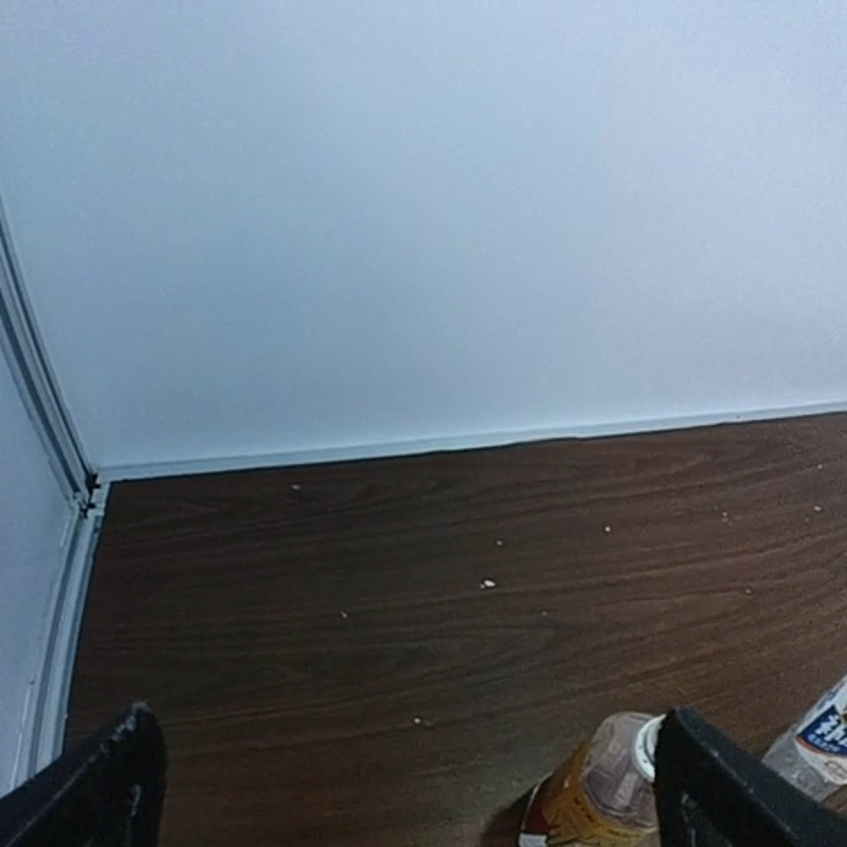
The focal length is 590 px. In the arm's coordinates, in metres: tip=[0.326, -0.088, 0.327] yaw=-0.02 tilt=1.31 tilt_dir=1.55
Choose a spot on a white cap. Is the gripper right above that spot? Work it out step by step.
White cap: pixel (641, 757)
Where the gripper would land: below the image
Error right in the image ≈ 0.108 m
Error up in the image ≈ 0.047 m
Image right, in the arm's axes = (cos(yaw), sin(yaw)) = (cos(-0.02), sin(-0.02)) = (1.000, -0.020)
Image up, in the arm's axes = (-sin(yaw), cos(yaw)) = (0.020, 1.000)
Move = error right × image right + error up × image up = 0.108 × (1.000, -0.020) + 0.047 × (0.020, 1.000) = (0.109, 0.045) m
Target = tip + move = (0.326, -0.088) + (0.109, 0.045) = (0.435, -0.043) m
Length of the move = √(0.109² + 0.045²) = 0.118 m
Lined up (within 0.02 m)? 0.118 ≥ 0.02, so no
